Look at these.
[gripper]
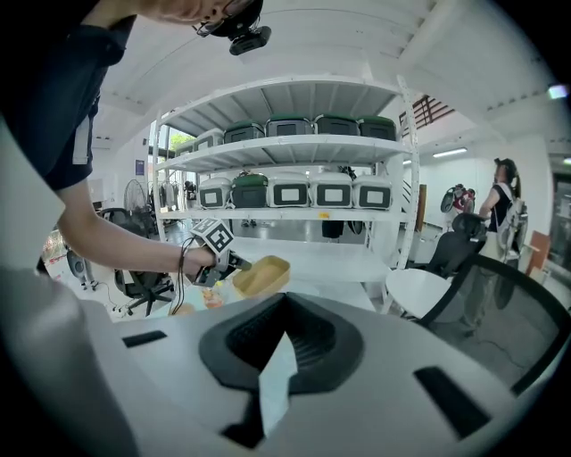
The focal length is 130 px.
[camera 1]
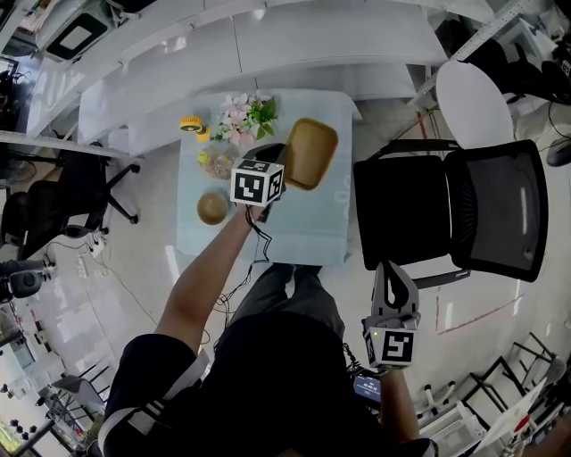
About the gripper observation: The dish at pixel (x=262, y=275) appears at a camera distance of 417mm.
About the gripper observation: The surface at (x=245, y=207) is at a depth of 975mm.
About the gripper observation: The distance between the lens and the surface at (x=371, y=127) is 659mm.
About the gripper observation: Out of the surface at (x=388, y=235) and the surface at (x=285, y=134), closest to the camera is the surface at (x=285, y=134).
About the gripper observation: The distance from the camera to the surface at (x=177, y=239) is 2725mm.
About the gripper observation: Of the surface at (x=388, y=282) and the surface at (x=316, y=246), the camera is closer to the surface at (x=388, y=282).
